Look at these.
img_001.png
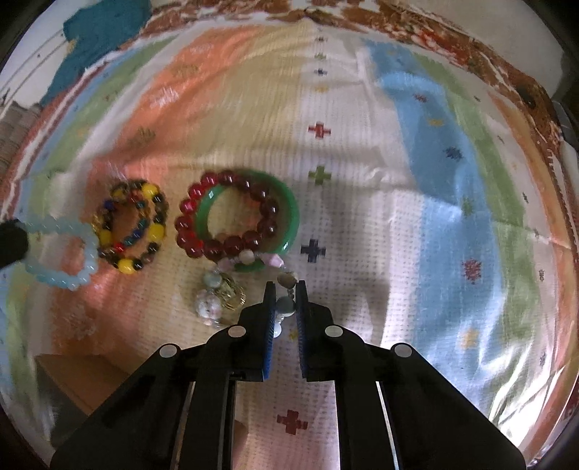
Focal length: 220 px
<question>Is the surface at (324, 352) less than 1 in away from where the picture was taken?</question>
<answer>no</answer>
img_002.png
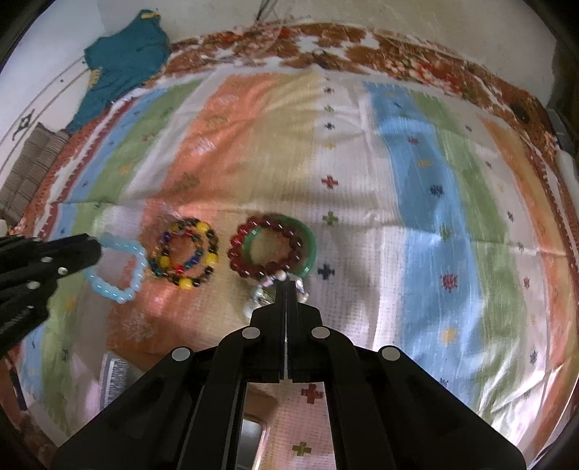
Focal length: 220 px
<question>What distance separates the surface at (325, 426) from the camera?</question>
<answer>Somewhere near 5.3 in.</answer>
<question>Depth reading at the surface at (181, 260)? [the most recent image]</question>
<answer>8.8 in or so.</answer>
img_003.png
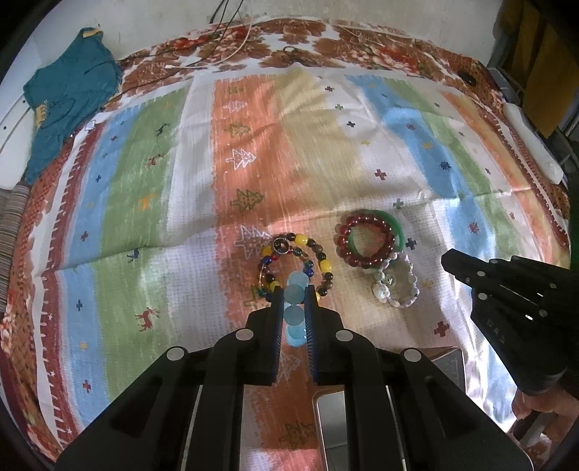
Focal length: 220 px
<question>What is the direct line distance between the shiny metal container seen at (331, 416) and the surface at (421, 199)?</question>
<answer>Approximately 11.0 in.</answer>
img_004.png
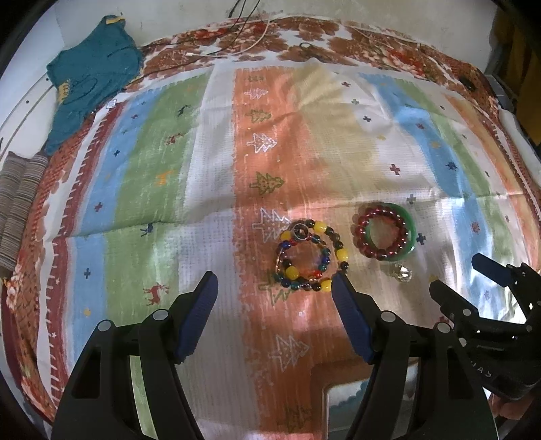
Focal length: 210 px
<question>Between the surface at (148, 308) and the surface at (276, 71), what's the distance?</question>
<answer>I get 19.4 in.</answer>
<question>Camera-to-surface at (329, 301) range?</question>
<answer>The camera is 7.8 in from the surface at (329, 301).</answer>
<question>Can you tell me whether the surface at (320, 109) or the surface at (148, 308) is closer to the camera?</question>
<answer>The surface at (148, 308) is closer to the camera.</answer>
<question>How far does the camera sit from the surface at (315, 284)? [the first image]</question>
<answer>5.4 in.</answer>
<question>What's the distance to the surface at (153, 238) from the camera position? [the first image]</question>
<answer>I'd say 5.7 in.</answer>
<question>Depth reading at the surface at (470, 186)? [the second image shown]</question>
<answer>About 9.9 in from the camera.</answer>
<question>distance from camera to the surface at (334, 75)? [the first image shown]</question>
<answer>Around 8.4 in.</answer>
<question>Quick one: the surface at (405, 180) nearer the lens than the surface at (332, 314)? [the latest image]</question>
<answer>no</answer>
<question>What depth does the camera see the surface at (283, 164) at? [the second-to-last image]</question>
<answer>Close to 11.4 in.</answer>
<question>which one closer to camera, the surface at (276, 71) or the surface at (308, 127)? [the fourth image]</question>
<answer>Closer: the surface at (308, 127)</answer>
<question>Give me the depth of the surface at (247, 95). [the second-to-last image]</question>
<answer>Approximately 13.9 in.</answer>
